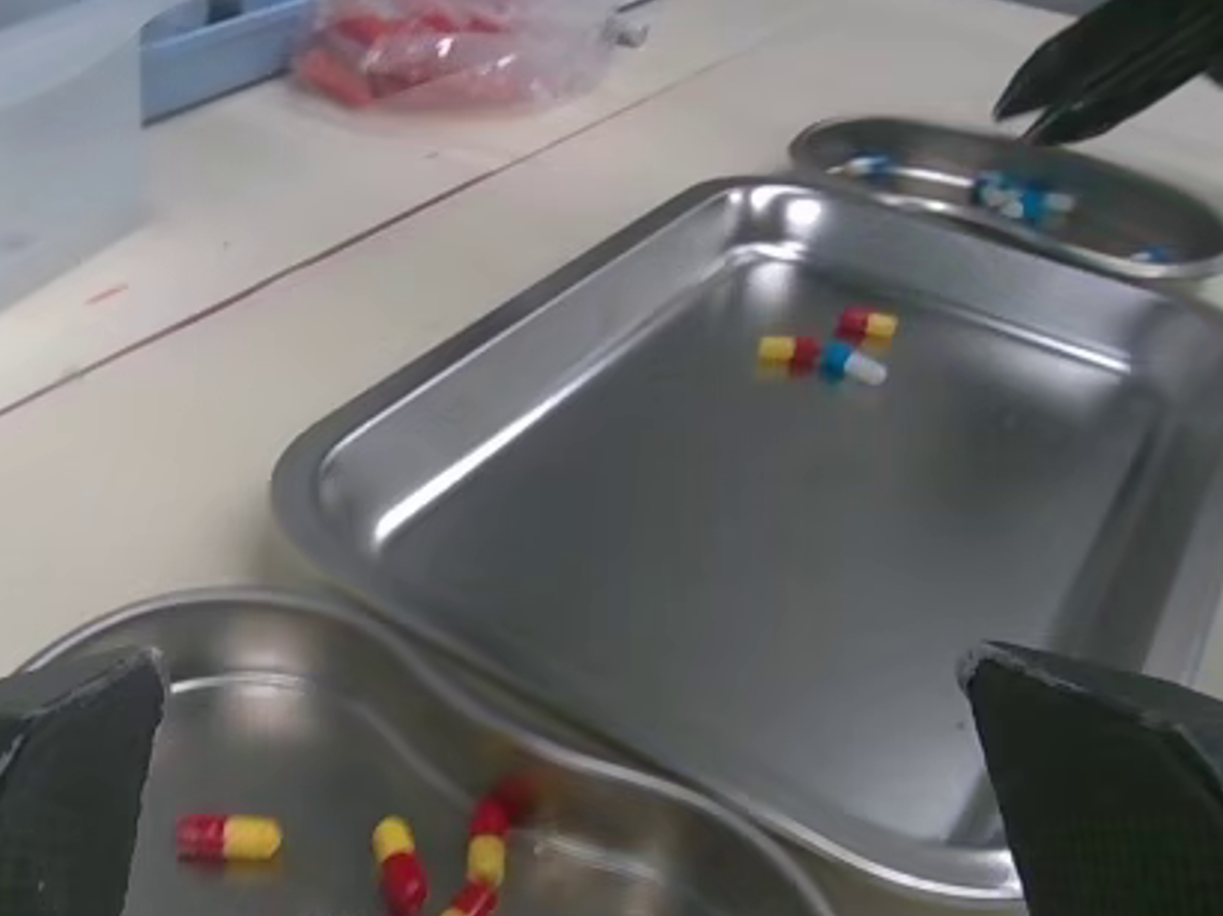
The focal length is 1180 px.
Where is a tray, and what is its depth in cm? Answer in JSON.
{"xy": [732, 568], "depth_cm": 30.9}
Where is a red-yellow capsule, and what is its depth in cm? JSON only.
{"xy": [398, 872], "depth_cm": 22.5}
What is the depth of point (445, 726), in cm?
24.5
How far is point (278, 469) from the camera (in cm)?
29.1
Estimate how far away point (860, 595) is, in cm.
30.4
